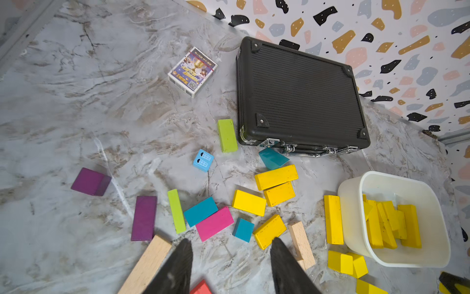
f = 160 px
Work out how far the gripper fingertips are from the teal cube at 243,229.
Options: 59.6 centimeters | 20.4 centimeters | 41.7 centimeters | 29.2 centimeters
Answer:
20.4 centimeters
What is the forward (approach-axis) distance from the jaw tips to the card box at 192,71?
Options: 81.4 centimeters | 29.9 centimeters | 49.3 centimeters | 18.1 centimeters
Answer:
29.9 centimeters
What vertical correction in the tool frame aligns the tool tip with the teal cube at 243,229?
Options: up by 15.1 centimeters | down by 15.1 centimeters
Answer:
down by 15.1 centimeters
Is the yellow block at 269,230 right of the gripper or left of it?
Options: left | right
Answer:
right
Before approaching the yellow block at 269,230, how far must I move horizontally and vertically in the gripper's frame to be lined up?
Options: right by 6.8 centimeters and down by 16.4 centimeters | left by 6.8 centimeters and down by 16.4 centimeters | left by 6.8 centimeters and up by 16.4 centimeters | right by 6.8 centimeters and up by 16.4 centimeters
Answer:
right by 6.8 centimeters and down by 16.4 centimeters
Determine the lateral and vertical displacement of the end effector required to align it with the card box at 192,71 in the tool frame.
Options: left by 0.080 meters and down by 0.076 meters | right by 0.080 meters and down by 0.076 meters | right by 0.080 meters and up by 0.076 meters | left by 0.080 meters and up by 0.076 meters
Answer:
left by 0.080 meters and up by 0.076 meters
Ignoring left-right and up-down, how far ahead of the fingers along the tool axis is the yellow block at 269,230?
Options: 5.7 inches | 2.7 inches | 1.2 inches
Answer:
5.7 inches
